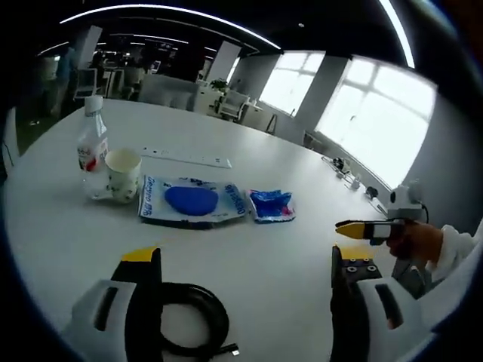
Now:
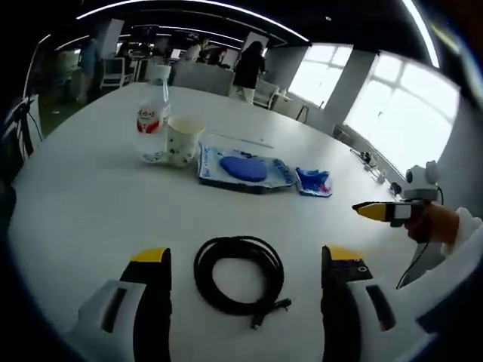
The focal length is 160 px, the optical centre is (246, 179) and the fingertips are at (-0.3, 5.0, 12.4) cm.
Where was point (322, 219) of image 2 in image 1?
[282, 247]
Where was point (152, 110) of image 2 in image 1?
[88, 148]
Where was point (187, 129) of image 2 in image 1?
[121, 167]
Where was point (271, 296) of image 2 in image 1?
[215, 342]
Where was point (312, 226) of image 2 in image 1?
[268, 258]
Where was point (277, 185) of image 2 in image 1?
[226, 218]
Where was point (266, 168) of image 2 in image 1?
[216, 197]
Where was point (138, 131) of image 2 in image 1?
[80, 168]
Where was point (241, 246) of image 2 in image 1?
[182, 293]
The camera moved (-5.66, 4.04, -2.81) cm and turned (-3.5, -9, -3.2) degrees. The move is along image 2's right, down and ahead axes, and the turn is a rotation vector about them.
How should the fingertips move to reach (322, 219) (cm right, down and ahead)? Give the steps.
In image 1: (282, 247)
Lens distortion: too large to triangulate
Estimated depth ≈ 31.9 cm
Right of the camera ≈ 17.0 cm
Down from the camera ≈ 8.8 cm
From the fingertips = (right, down, depth) - fingertips = (17.0, 8.8, 31.9) - (-0.3, 5.0, 12.4) = (17.3, 3.8, 19.5) cm
Between the fingers? no
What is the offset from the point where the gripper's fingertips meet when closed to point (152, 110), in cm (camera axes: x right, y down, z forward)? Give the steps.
In image 1: (88, 148)
Lens distortion: large, but it has little effect on this depth
With the camera's turn undone = (88, 148) rotated by (3.5, 9, 3.2) degrees = (131, 135)
Parallax in y = 135 - 110 = 25 px
Pixels from centre = 135 - 179 = -44 px
Depth = (focal length × move down - pixels from centre × move ahead) / parallax = (160 × 4.04 - (-44) × (-2.81)) / 25 = (646.4 - 123.64) / 25 = 522.76 / 25 = 20.9 cm
Right of the camera ≈ -15.2 cm
Down from the camera ≈ -11.2 cm
From the fingertips = (right, down, depth) - fingertips = (-15.2, -11.2, 20.9) - (-0.3, 5.0, 12.4) = (-14.9, -16.2, 8.5) cm
Between the fingers? no
